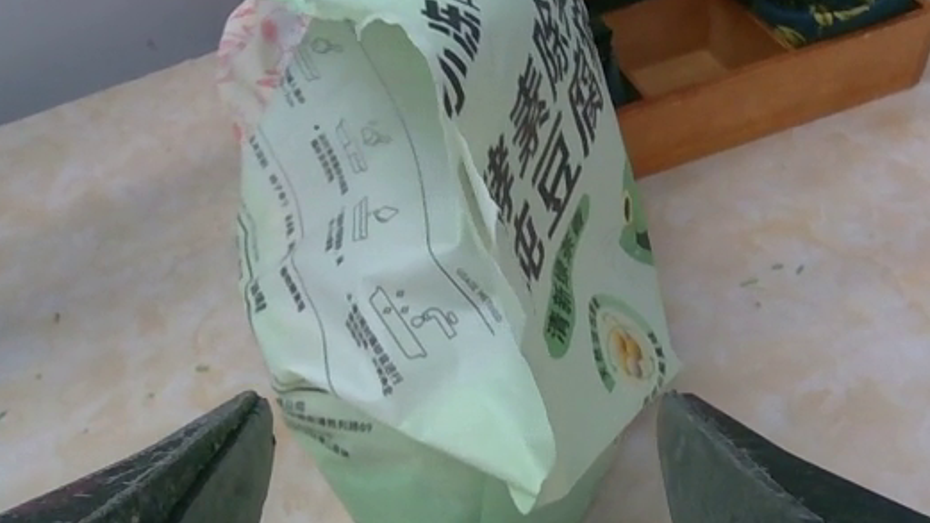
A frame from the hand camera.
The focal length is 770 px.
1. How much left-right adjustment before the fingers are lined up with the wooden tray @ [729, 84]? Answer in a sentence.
Measured left/right from the fingertips, the wooden tray @ [729, 84] sits 12.8cm right.
